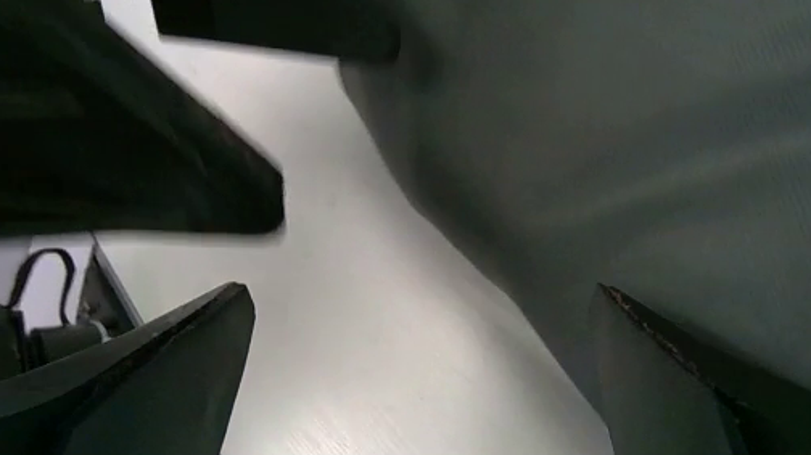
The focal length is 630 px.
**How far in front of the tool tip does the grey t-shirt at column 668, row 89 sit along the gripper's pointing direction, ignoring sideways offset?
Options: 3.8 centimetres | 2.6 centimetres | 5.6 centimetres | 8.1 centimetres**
8.1 centimetres

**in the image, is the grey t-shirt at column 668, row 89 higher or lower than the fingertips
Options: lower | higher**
higher

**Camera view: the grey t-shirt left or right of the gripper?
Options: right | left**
right

